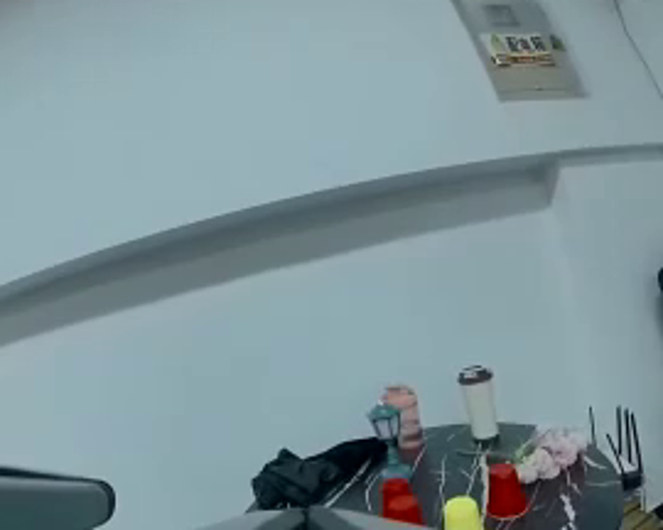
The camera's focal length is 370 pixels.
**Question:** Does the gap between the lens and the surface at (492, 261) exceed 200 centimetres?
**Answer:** no

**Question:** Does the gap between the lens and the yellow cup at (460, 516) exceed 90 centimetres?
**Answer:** no

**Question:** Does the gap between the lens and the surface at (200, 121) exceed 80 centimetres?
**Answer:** yes

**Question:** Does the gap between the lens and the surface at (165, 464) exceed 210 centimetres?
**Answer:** no

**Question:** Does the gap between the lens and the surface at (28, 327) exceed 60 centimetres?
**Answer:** yes

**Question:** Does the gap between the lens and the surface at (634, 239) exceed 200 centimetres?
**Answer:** no

